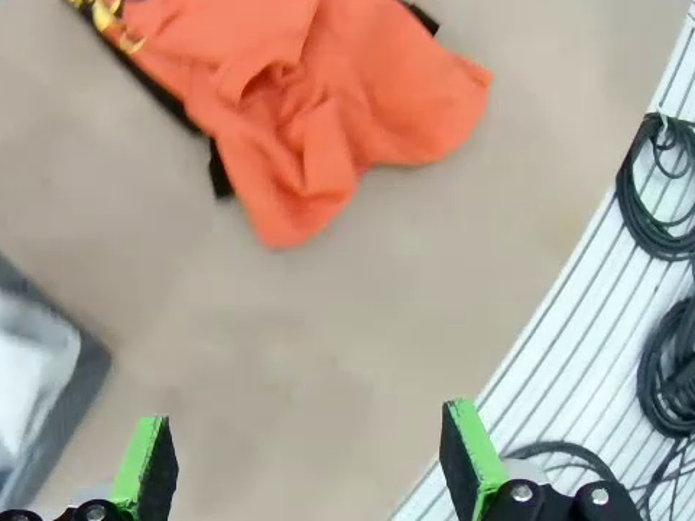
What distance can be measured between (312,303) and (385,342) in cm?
6.6

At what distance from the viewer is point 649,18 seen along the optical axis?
0.435m

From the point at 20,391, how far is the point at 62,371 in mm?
28

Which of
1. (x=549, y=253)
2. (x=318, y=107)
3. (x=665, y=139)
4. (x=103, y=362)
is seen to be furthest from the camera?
(x=665, y=139)

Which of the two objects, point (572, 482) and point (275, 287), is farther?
point (572, 482)

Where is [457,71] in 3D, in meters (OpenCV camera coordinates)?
(0.090, -0.151, 0.394)

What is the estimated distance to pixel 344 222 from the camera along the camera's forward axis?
415mm

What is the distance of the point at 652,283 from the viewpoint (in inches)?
22.92

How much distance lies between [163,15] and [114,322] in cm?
25.1

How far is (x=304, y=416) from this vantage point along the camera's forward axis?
413 millimetres

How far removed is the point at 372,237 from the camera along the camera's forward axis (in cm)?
41.7

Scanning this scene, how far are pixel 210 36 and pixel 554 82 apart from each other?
29.7 cm

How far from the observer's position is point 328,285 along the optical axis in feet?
1.360

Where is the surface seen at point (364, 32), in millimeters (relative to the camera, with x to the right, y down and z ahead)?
(15, -164, 353)

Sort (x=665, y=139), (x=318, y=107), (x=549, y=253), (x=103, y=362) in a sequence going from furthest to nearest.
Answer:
(x=665, y=139) → (x=549, y=253) → (x=103, y=362) → (x=318, y=107)

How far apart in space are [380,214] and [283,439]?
201mm

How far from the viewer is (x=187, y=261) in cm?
40.8

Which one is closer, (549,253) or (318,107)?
(318,107)

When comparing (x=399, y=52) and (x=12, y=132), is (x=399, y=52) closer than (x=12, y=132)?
Yes

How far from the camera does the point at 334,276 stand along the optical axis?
41.5 centimetres

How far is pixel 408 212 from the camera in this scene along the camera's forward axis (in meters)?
0.418

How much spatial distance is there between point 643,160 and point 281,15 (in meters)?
0.484

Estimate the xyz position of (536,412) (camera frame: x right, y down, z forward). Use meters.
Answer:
(0.225, 0.177, 0.572)
